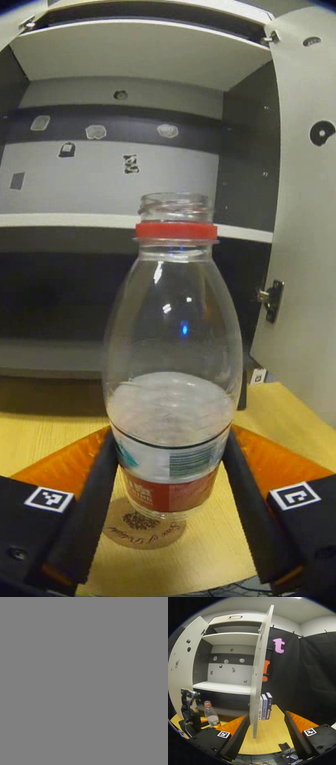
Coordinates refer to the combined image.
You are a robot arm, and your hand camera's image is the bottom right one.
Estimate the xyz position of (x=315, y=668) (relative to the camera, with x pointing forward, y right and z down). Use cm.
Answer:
(75.5, 88.5, -20.7)

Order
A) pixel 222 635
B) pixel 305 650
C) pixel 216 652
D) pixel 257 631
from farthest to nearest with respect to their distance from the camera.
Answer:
pixel 305 650 > pixel 216 652 > pixel 257 631 > pixel 222 635

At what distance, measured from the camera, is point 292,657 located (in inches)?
41.03

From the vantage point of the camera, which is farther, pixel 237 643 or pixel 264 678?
pixel 264 678

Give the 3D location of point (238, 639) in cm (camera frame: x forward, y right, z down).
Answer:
(58.5, -14.3, -43.8)

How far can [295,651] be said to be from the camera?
102.5cm

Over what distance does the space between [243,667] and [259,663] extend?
622 mm

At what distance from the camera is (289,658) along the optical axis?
1.047 m

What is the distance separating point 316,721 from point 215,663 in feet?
5.086

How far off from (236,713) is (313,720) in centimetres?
103.7

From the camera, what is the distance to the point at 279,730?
0.515m

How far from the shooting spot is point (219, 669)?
30.96 inches

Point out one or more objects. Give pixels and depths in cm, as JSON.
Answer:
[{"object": "book", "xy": [265, 705], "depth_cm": 67.7}]

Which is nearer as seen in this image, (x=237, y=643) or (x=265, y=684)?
(x=237, y=643)

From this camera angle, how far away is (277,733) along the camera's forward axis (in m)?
0.477

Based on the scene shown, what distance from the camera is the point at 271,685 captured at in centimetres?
109.9

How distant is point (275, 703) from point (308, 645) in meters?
1.294

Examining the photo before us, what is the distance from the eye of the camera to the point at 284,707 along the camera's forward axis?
1.166m
